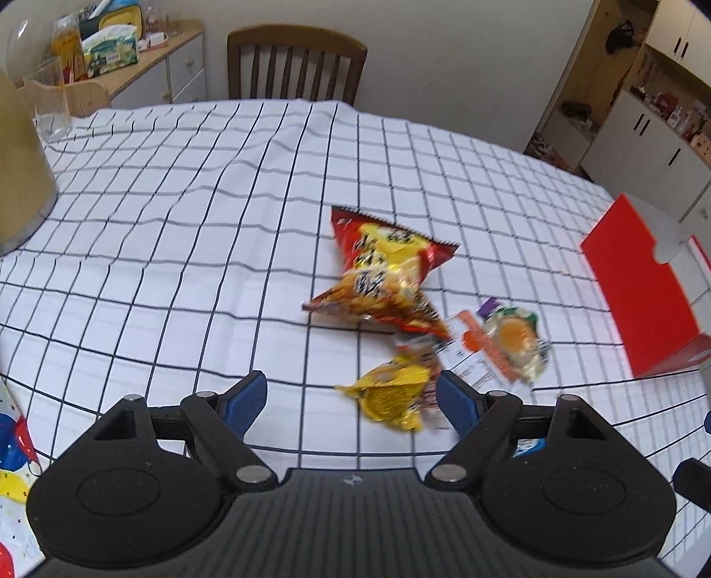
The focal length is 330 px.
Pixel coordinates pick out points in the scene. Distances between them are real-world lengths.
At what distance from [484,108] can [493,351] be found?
118.2cm

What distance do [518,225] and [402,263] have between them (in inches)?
9.79

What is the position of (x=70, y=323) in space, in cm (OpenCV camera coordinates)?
(-23.9, 2.3, 20.7)

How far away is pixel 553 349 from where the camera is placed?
278mm

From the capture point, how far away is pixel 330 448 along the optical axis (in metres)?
0.202

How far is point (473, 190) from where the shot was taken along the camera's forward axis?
0.400 metres

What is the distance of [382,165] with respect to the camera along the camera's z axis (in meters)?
0.391

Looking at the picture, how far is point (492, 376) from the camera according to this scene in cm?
22.0

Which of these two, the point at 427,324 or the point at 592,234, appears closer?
the point at 427,324

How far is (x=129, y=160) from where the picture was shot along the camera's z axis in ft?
1.077

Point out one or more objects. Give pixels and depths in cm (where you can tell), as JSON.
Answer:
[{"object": "yellow packet", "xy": [391, 396], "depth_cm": 20.2}, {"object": "red box", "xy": [640, 285]}, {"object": "chip bag", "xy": [382, 271], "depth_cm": 21.8}, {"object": "checked tablecloth", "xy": [178, 214], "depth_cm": 29.1}]

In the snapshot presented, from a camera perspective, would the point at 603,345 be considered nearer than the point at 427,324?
No

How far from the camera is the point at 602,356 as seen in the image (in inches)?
11.20

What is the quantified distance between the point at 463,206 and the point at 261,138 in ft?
0.871

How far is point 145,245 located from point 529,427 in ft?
1.034

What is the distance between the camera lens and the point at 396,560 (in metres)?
0.039

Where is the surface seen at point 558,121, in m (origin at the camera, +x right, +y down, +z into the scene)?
(1.834, -1.552, 2.217)

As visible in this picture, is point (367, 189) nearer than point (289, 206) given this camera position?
No
